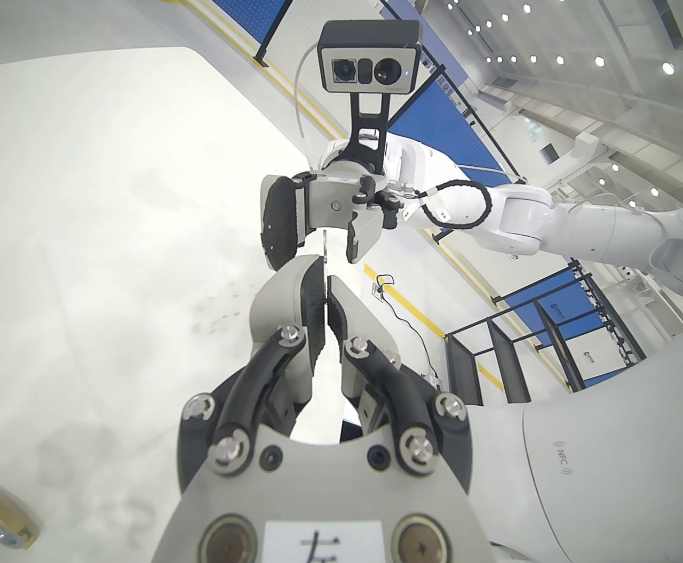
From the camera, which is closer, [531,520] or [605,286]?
[531,520]

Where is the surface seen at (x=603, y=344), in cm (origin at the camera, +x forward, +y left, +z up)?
(438.1, -505.9, -115.1)

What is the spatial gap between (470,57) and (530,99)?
164.1 centimetres

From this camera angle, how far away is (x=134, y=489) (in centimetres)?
18.0

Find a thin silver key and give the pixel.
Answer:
(324, 247)

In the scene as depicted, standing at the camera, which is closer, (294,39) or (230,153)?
(230,153)

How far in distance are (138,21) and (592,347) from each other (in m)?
7.551

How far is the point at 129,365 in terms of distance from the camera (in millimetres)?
215

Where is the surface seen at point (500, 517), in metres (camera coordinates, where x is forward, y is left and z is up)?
(0.295, -0.213, -0.299)

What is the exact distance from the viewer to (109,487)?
0.561ft

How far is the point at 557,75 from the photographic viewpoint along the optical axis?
14.429 ft

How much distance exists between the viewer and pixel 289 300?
0.096m

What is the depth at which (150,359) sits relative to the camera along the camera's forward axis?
0.751ft

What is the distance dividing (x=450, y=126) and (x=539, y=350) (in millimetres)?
5205

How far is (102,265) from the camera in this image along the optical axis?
0.235 metres

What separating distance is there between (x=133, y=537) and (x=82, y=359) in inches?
5.52

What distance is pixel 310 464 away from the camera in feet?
0.186

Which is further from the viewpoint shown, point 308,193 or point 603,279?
point 603,279
